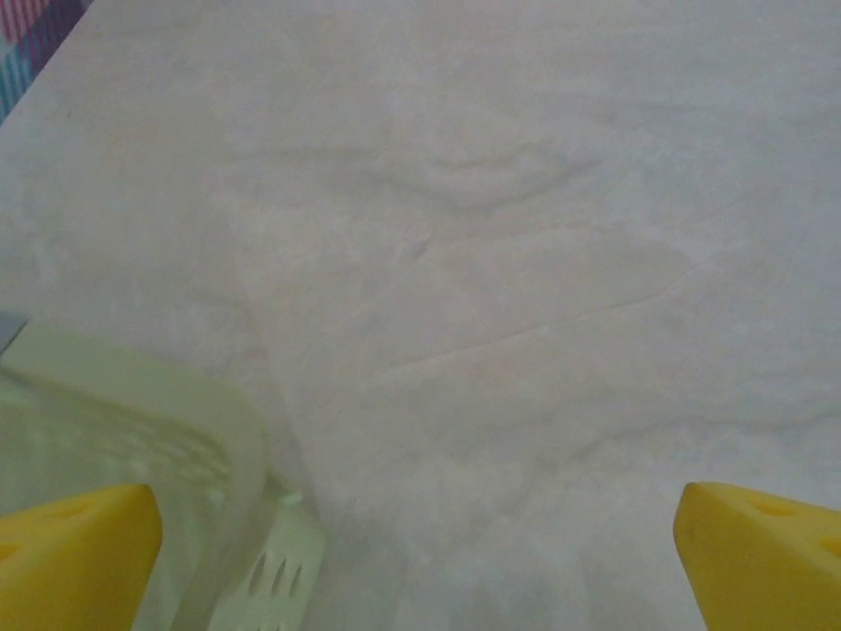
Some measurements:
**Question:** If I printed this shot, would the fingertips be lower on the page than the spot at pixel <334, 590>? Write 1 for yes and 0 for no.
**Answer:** 0

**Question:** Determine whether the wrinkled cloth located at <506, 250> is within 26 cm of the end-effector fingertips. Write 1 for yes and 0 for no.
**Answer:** 1

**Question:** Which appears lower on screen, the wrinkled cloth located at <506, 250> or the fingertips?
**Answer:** the fingertips

